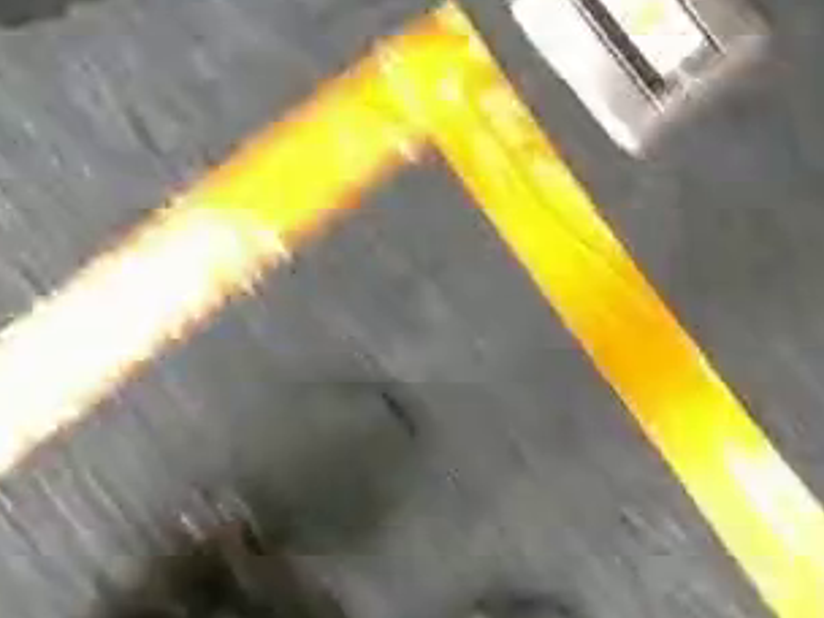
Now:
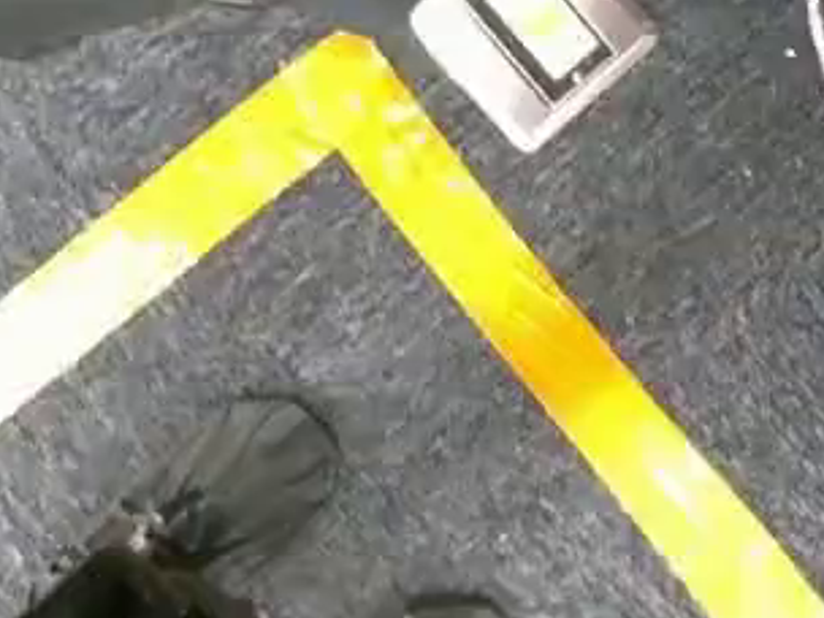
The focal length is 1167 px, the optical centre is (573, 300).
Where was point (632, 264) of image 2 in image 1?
[729, 267]
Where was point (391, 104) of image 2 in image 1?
[487, 92]
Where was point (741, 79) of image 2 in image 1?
out of view
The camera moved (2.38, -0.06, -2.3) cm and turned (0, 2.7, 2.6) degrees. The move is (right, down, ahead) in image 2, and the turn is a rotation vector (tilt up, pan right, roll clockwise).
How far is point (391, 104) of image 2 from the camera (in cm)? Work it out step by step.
In image 1: (487, 92)
Lens distortion: small
Corrected for the turn = (487, 92) rotated by (0, -2.7, -2.6) degrees = (422, 96)
Shift in x = 422 − 391 = 31 px
Pixels from centre = 422 − 573 = -151 px
Depth = (focal length × move right − pixels from centre × move ahead) ÷ shift = (1167 × 2.38 − (-151) × (-2.3)) ÷ 31 = (2777.46 − 347.3) ÷ 31 = 2430.16 ÷ 31 = 78.4 cm
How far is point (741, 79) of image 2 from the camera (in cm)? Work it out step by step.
In image 1: out of view, so can't triangulate
Depth ≈ 78.0 cm
